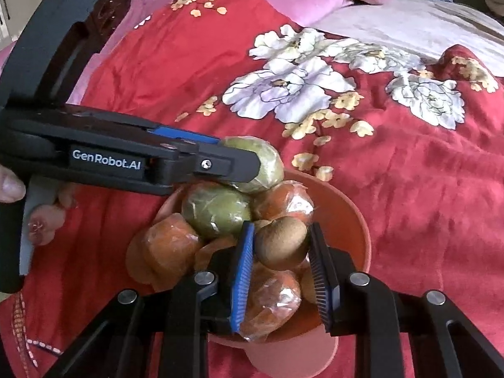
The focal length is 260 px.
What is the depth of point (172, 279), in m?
0.136
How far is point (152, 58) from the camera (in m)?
0.323
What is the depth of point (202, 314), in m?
0.063
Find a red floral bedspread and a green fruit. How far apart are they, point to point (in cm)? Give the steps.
Red floral bedspread: at (482, 197), depth ≈ 16.0 cm
Green fruit: at (215, 211), depth ≈ 16.1 cm
Gap across the image ≈ 20.6 cm
Depth gap = 16.1 - 16.0 = 0.1 cm
Distance = √(gap across the image² + depth gap²) = √(20.6² + 0.1²) = 20.6 cm
